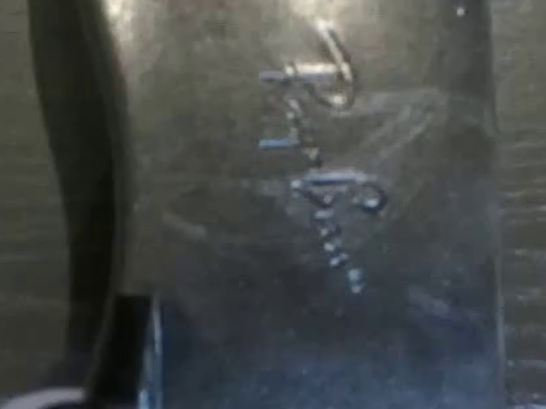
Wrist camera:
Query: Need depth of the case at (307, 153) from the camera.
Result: Roughly 6.5 in from the viewpoint.
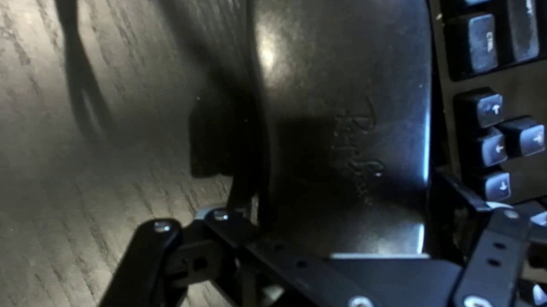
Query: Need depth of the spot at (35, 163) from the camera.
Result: Roughly 5.9 in from the viewpoint.
